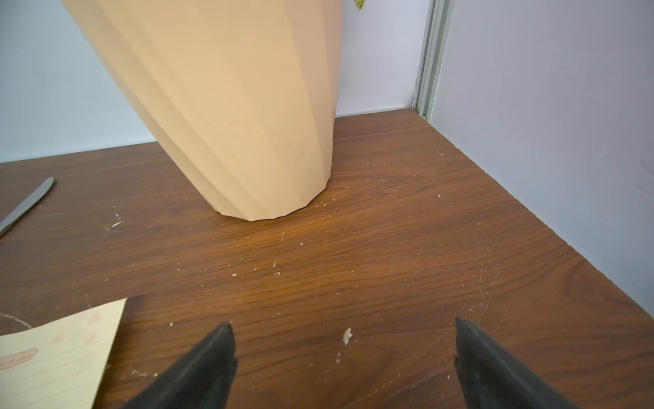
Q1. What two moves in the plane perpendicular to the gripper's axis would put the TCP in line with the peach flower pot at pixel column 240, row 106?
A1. Left by 0.069 m; up by 0.073 m.

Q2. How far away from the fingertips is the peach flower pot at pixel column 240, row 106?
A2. 0.157 m.

